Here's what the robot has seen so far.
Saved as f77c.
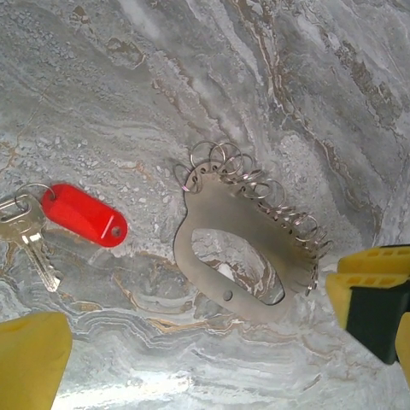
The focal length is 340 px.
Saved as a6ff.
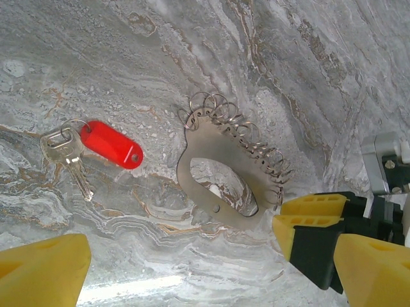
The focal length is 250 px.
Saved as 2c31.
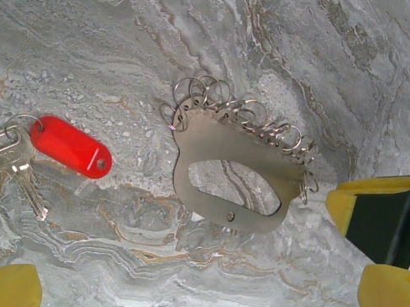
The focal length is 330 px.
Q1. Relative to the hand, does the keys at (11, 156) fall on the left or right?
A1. left

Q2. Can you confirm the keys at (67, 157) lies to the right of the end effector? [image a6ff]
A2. no

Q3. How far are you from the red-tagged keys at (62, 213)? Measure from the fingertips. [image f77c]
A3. 12.5 cm

